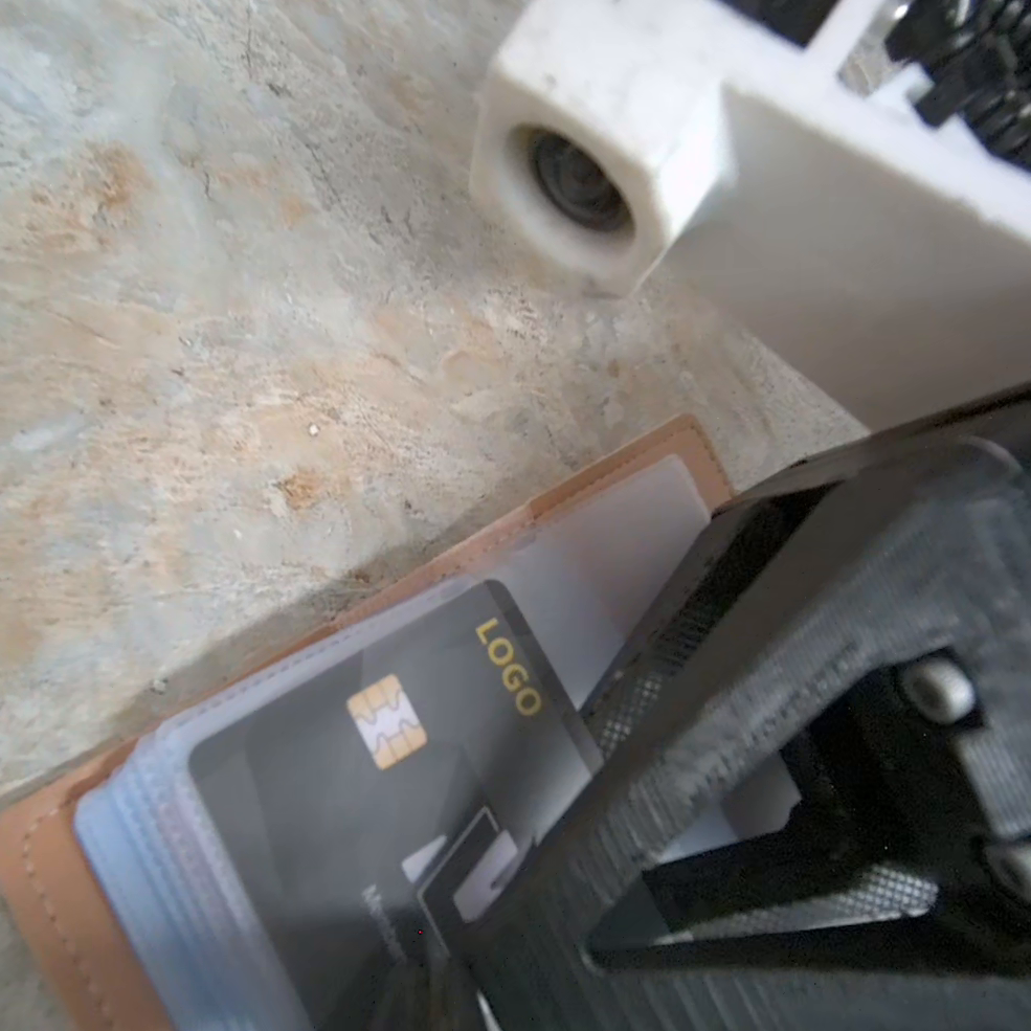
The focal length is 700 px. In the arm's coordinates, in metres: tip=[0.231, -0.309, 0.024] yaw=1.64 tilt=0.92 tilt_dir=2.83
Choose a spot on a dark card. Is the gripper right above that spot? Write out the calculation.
Dark card: pixel (358, 790)
Where the gripper would land: (393, 974)
Gap right in the picture ≈ -0.011 m
Gap up in the picture ≈ 0.024 m
Picture right, in the arm's axes = (cos(yaw), sin(yaw)) = (cos(1.64), sin(1.64)) = (-0.069, 0.998)
Picture up, in the arm's axes = (-sin(yaw), cos(yaw)) = (-0.998, -0.069)
Move = gap right × picture right + gap up × picture up = -0.011 × (-0.069, 0.998) + 0.024 × (-0.998, -0.069) = (-0.023, -0.013) m
Goal = tip + move = (0.231, -0.309) + (-0.023, -0.013) = (0.208, -0.322) m
Distance to move = √((-0.023)² + (-0.013)²) = 0.026 m
Lined up (within 0.02 m)? 0.026 ≥ 0.02, so no
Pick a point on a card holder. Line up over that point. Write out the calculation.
Card holder: pixel (60, 939)
Where the gripper would land: (393, 974)
Gap right in the picture ≈ -0.047 m
Gap up in the picture ≈ 0.006 m
Picture right, in the arm's axes = (cos(yaw), sin(yaw)) = (cos(1.64), sin(1.64)) = (-0.069, 0.998)
Picture up, in the arm's axes = (-sin(yaw), cos(yaw)) = (-0.998, -0.069)
Move = gap right × picture right + gap up × picture up = -0.047 × (-0.069, 0.998) + 0.006 × (-0.998, -0.069) = (-0.003, -0.047) m
Goal = tip + move = (0.231, -0.309) + (-0.003, -0.047) = (0.228, -0.356) m
Distance to move = √((-0.003)² + (-0.047)²) = 0.047 m
Lined up before moving (within 0.02 m)? 0.047 ≥ 0.02, so no
